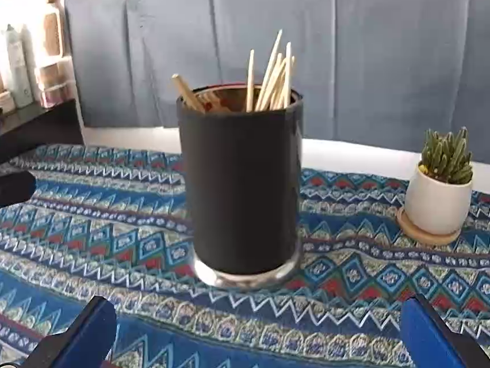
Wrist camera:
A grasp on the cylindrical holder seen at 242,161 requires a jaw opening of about 9.6cm.
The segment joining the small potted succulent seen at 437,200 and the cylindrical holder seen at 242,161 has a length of 22.1cm.
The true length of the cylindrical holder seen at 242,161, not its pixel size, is 19.2cm.
